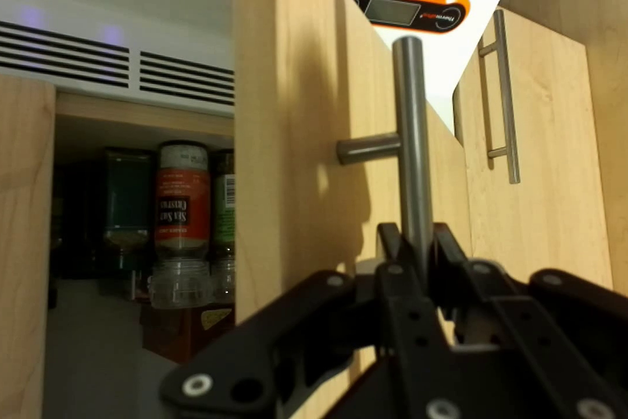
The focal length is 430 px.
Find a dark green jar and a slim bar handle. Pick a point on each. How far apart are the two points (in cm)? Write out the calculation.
Dark green jar: pixel (129, 198), depth ≈ 35.7 cm
Slim bar handle: pixel (412, 134), depth ≈ 15.4 cm
Offset in the image plane ≈ 20.4 cm
Depth offset = 35.7 - 15.4 = 20.3 cm
Distance = √(offset in the image plane² + depth offset²) = √(20.4² + 20.3²) = 28.8 cm
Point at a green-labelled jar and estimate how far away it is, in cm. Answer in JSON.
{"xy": [224, 204], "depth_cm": 37.9}
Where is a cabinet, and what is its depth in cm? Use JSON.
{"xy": [146, 109], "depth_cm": 31.6}
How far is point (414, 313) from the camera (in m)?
0.099
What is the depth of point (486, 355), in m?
0.095
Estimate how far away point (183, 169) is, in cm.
34.8
